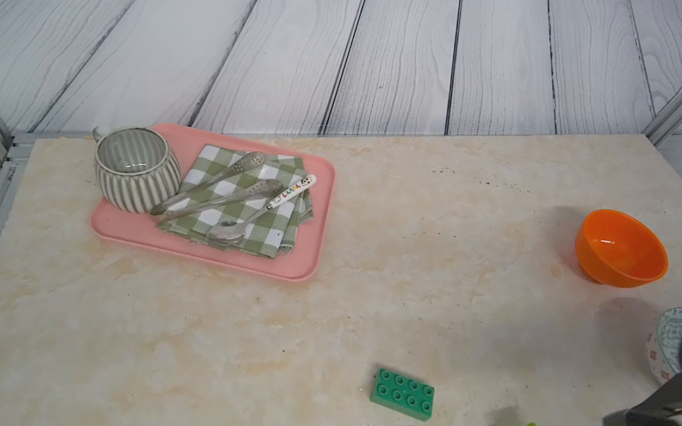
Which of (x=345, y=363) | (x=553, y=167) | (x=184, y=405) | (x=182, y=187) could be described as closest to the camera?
(x=184, y=405)

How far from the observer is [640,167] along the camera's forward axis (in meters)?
0.743

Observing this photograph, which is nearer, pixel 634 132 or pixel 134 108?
pixel 134 108

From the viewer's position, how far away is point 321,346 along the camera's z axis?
0.436m

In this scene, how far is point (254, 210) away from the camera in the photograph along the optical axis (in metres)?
0.509

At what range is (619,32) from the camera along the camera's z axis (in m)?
0.660

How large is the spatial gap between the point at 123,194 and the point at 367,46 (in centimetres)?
38.4

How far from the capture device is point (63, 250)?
17.48 inches

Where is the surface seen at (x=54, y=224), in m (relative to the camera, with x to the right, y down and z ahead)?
(-0.369, 0.015, 0.462)

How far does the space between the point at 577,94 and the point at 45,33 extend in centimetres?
81.9

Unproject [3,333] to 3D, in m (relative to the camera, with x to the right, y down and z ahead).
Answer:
(-0.367, 0.123, 0.378)

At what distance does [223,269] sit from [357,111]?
0.327 meters

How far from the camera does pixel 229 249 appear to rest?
18.87 inches

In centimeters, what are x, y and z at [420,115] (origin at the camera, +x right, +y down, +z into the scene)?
(13.0, -15.0, 67.0)

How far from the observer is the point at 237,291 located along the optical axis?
45.5 centimetres

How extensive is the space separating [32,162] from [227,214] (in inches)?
11.62

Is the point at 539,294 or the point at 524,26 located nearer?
the point at 539,294

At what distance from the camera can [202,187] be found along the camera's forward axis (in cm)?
50.8

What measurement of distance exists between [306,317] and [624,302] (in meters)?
0.437

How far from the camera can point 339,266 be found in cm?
50.2

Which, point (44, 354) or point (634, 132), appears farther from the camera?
point (634, 132)

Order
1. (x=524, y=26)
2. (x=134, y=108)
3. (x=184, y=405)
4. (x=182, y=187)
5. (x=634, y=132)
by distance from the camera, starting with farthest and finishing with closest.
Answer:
(x=634, y=132), (x=524, y=26), (x=134, y=108), (x=182, y=187), (x=184, y=405)

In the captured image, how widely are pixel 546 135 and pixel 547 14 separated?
0.212 meters
